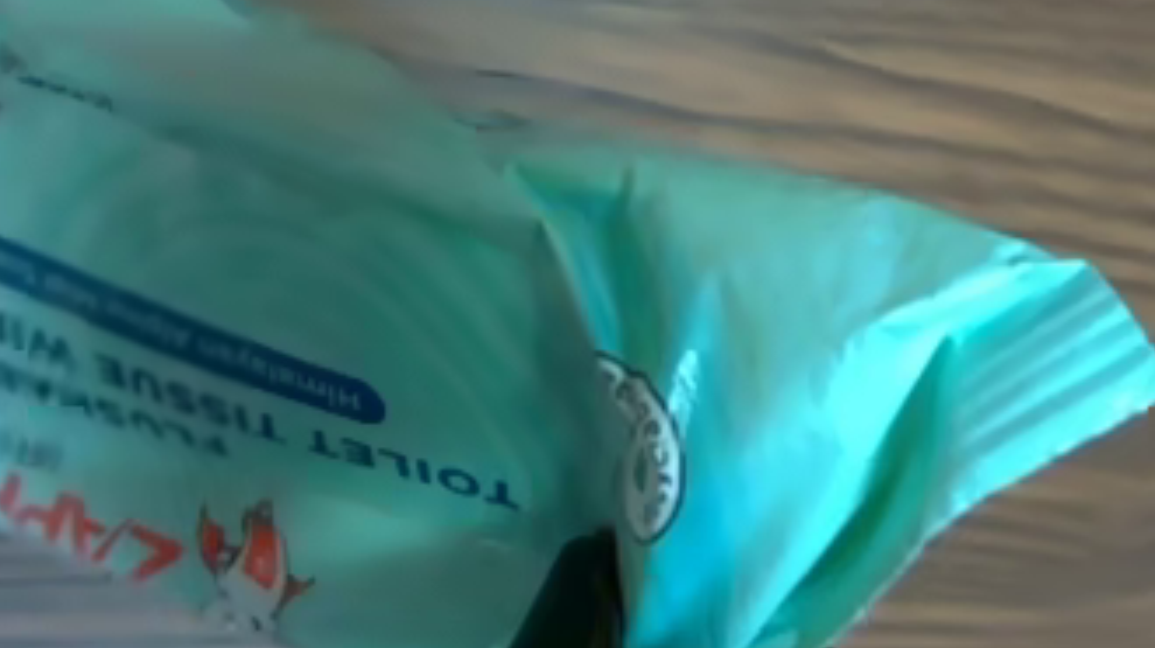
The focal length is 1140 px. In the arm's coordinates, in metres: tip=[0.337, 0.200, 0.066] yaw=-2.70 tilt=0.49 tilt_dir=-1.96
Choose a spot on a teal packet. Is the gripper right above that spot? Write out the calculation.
Teal packet: at (369, 341)
Where the gripper would land: (507, 387)
Gap right in the image ~ -0.022 m
Gap up in the image ~ 0.015 m
Image right, in the arm's axes = (cos(yaw), sin(yaw)) = (cos(-2.70), sin(-2.70)) = (-0.904, -0.427)
Image up, in the arm's axes = (-sin(yaw), cos(yaw)) = (0.427, -0.904)
Move = gap right * image right + gap up * image up = -0.022 * (-0.904, -0.427) + 0.015 * (0.427, -0.904) = (0.026, -0.004) m
New position = tip + move = (0.337, 0.200) + (0.026, -0.004) = (0.363, 0.196) m
Distance to move = sqrt(0.026**2 + (-0.004)**2) = 0.026 m
Lined up (within 0.02 m)? 0.026 >= 0.02, so no
